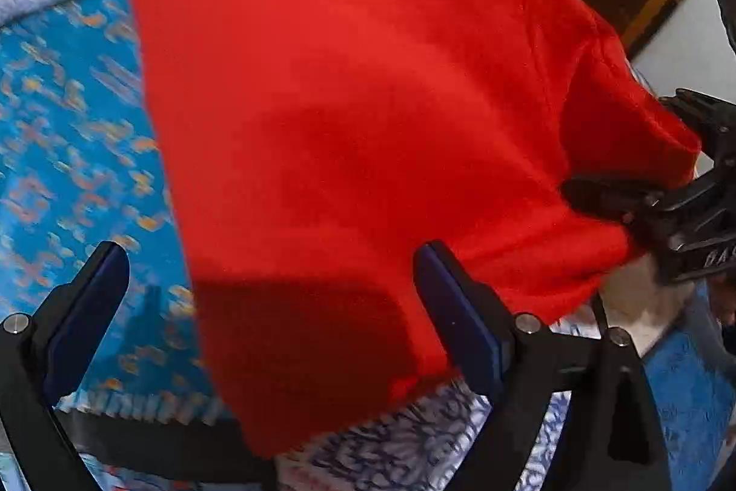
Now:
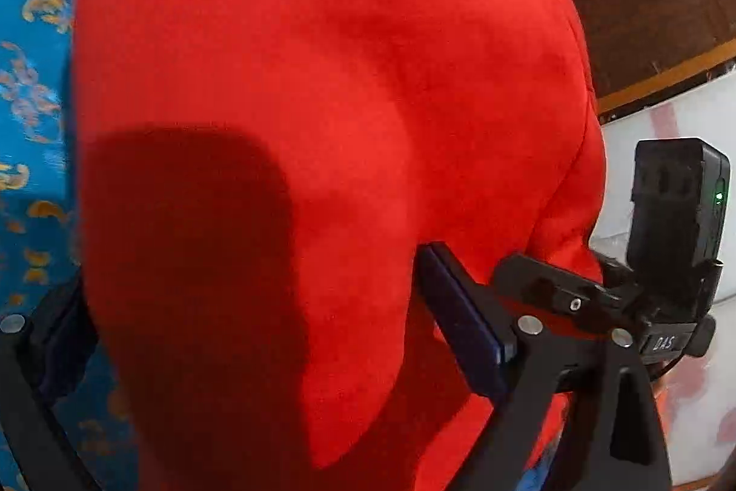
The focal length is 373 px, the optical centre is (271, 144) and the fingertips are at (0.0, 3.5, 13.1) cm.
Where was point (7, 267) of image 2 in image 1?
[123, 191]
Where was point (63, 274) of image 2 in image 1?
[160, 186]
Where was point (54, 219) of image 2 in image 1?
[154, 150]
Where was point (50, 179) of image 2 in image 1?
[146, 126]
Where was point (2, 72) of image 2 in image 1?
[103, 74]
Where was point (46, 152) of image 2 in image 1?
[142, 112]
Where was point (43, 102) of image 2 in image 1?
[133, 83]
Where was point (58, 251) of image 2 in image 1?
[157, 171]
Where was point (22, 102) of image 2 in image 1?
[120, 87]
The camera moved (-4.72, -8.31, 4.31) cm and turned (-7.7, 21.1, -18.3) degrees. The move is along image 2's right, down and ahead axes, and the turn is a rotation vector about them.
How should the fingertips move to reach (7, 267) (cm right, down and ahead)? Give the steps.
In image 1: (123, 191)
Lens distortion: too large to triangulate
Estimated depth ~ 11.1 cm
Right of the camera ~ -10.2 cm
Down from the camera ~ 4.7 cm
Offset = (right, down, depth) - fingertips = (-10.2, 4.7, 11.1) - (0.0, 3.5, 13.1) = (-10.2, 1.2, -2.0) cm
Would the fingertips close on that exact spot? no
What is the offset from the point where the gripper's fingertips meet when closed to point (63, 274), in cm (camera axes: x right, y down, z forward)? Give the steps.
In image 1: (160, 186)
Lens distortion: too large to triangulate
Estimated depth ~ 12.3 cm
Right of the camera ~ -8.1 cm
Down from the camera ~ 5.1 cm
Offset = (right, down, depth) - fingertips = (-8.1, 5.1, 12.3) - (0.0, 3.5, 13.1) = (-8.1, 1.6, -0.8) cm
Would the fingertips close on that exact spot? no
